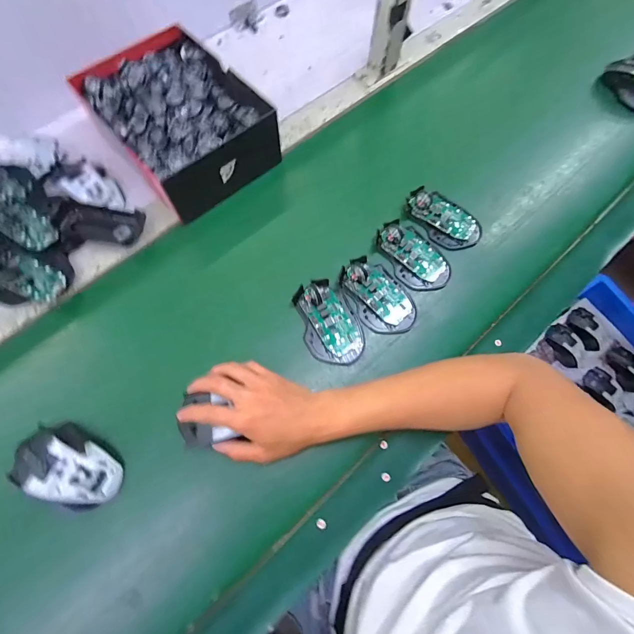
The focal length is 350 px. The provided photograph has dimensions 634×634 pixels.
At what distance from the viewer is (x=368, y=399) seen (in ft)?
1.271

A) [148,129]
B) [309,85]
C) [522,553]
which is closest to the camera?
[522,553]

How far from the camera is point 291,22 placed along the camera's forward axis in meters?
0.662

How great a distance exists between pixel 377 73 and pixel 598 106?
40.3cm

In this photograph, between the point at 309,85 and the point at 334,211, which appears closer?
the point at 334,211

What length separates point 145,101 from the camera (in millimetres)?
516

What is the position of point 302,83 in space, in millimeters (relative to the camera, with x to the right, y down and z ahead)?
(-26, -411, 621)

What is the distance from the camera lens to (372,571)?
414 mm

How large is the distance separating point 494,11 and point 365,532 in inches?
37.23

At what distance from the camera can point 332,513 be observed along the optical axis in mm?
384

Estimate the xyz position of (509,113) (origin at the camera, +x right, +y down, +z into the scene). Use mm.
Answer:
(342, -362, 627)

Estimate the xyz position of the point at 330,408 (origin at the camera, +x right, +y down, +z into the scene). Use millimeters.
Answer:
(15, 100, 387)

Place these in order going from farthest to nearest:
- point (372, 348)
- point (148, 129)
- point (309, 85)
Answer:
1. point (309, 85)
2. point (148, 129)
3. point (372, 348)

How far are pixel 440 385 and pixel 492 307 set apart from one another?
17.4 cm

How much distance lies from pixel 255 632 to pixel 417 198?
0.549 meters

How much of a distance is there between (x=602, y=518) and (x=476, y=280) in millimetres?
303

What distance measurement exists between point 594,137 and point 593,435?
1.870 feet

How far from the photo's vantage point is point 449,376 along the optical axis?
1.214 ft

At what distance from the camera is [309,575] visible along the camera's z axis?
14.41 inches

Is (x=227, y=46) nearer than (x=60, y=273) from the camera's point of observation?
No

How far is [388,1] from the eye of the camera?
1.703ft

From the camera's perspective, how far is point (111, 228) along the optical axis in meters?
0.490
